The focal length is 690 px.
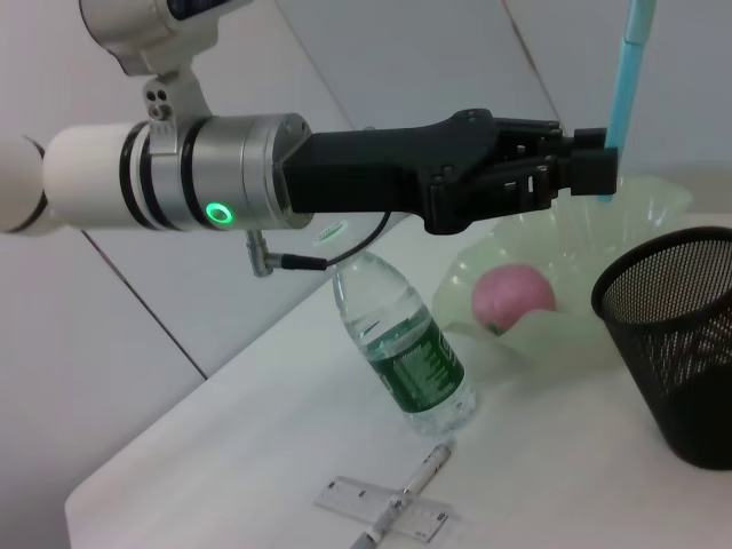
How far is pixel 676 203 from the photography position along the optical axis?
0.54 metres

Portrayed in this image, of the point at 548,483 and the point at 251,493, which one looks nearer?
the point at 548,483

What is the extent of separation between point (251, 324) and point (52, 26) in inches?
17.35

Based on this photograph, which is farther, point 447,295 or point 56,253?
point 56,253

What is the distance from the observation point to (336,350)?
77.7 cm

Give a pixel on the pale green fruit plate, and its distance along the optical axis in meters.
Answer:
(606,240), 0.620 meters

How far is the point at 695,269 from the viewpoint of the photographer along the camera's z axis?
1.261 feet

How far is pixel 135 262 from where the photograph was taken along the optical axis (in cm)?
88.9

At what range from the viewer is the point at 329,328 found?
2.775 feet

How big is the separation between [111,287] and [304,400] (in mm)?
324

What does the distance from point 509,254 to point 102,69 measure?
550mm

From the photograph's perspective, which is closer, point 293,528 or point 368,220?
point 293,528

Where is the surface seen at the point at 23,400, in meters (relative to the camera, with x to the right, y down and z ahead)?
(-0.419, 0.149, 0.837)

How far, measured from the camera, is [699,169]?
0.57 meters

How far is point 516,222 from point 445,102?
202 mm

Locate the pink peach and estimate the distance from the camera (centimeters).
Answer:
[512,295], 55.2 centimeters

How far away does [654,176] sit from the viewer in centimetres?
61.3

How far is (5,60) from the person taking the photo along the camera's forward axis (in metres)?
0.81

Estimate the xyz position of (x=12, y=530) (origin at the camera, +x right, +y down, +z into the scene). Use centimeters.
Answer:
(-43.7, 30.7, 84.4)
